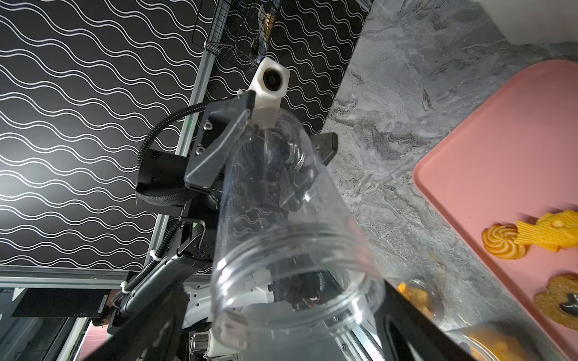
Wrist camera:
Hit the swirl sideways toward the nearest side edge of the frame. Which way is that, right or left?
a) right
b) left
a
Should the gripper head left in the camera's view if it wants to get sideways closer to the swirl?
a) no
b) yes
a
Dragging the pink tray near [498, 173] to the right in the image: away from the centre or toward the centre?
a) toward the centre
b) away from the centre
b
